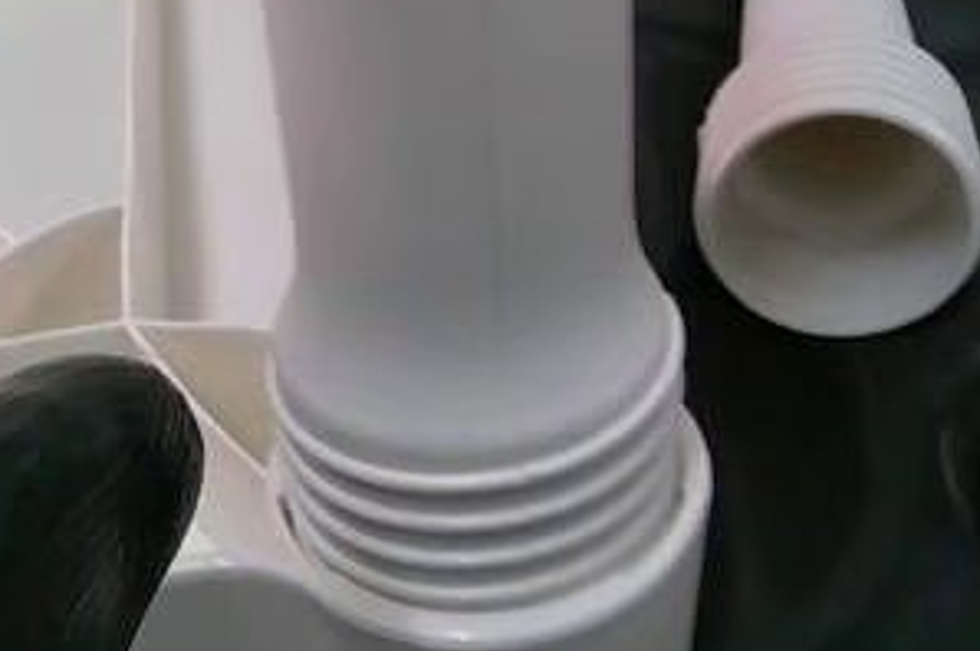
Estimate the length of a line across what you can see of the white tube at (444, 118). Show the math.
True size ≈ 3.3 cm
Edge pixels: (285, 132), (629, 102)
Size in the image = √((629 − 285)² + (132 − 102)²) = 345 px
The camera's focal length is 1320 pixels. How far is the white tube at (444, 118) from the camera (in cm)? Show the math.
Depth = focal length × true size / size in the image = 1320 × 3.3 / 345 = 12.6 cm
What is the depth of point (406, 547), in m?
0.14
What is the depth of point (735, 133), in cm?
23.9
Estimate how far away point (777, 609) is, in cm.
19.2
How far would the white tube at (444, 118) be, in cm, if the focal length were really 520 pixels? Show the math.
Depth = focal length × true size / size in the image = 520 × 3.3 / 345 = 5.0 cm
